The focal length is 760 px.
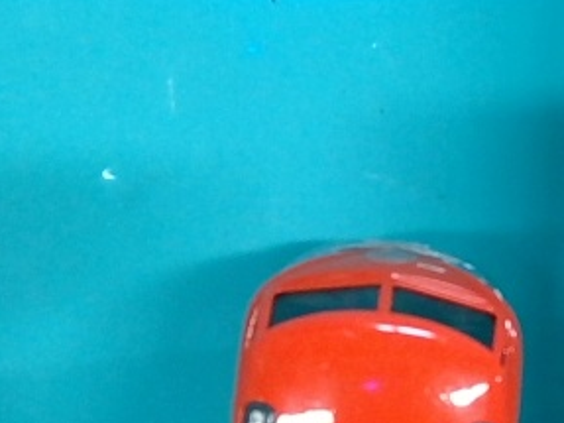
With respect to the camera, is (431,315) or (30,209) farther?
(30,209)

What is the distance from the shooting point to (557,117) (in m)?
0.168

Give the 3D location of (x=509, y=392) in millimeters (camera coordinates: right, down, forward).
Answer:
(36, 28, 114)

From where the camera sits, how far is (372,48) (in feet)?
0.544

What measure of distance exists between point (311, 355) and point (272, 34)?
0.079m

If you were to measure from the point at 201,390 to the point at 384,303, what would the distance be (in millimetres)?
83

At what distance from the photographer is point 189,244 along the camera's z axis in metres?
0.176

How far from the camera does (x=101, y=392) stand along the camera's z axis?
0.604ft

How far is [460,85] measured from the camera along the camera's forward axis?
16.7 centimetres

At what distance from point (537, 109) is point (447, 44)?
0.082 ft

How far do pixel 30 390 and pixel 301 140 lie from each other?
8.6 centimetres

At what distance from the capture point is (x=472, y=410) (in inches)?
4.26

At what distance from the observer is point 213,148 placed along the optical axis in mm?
171

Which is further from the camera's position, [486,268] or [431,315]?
[486,268]

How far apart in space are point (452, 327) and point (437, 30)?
7.6cm

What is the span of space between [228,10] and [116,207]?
1.89 inches

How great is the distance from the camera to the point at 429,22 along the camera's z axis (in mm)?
165

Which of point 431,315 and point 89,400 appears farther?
point 89,400

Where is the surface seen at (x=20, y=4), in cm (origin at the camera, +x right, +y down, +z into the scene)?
(-5.0, -3.9, 16.5)

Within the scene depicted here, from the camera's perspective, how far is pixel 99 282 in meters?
0.178

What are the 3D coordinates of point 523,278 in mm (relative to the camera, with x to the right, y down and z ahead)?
(58, 16, 176)
